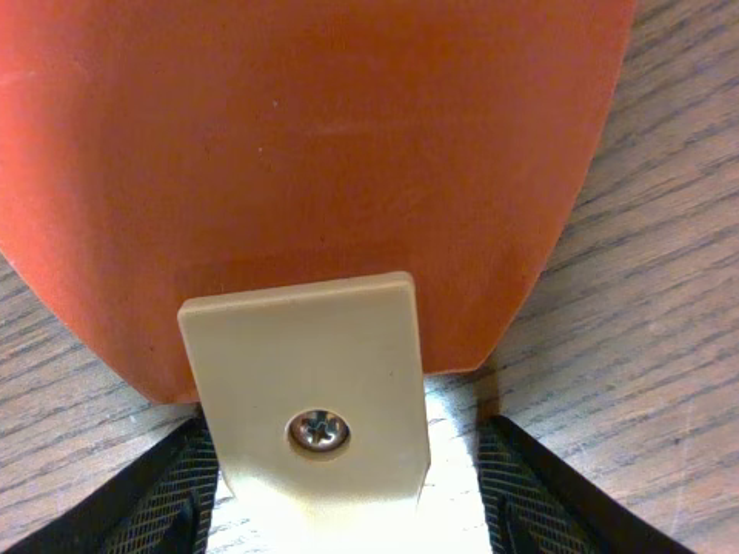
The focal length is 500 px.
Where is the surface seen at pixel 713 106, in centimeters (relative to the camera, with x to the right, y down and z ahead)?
(5.3, -2.6, 7.9)

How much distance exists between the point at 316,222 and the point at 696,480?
94mm

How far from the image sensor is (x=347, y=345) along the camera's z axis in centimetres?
6.7

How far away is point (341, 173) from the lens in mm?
66

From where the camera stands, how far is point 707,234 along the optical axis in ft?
0.281

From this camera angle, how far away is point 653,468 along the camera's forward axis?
0.101 meters

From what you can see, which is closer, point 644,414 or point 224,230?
point 224,230

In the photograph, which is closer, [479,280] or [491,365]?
[479,280]

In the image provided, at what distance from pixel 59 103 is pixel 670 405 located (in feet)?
0.369

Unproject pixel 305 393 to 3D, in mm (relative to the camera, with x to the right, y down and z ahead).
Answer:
(-9, 16, 70)

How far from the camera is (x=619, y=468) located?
0.101m

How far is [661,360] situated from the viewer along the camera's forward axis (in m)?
0.093

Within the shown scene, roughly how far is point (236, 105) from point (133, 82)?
13 mm

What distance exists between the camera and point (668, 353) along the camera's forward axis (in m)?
0.093

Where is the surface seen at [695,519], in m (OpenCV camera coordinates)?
(0.067, 0.050, 0.106)

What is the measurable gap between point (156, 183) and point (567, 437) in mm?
86

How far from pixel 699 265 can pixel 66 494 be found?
0.128m

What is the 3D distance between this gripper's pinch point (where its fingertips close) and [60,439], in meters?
0.056

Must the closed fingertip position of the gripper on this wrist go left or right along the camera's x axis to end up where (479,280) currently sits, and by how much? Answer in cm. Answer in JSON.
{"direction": "right", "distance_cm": 2.0}

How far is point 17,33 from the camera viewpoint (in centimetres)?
6.2

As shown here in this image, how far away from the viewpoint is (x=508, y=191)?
0.221 feet

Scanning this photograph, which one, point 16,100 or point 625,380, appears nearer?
point 16,100

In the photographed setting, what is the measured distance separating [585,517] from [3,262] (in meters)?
0.098

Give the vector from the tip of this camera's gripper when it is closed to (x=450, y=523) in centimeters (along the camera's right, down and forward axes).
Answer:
(2.2, 1.7, 0.9)
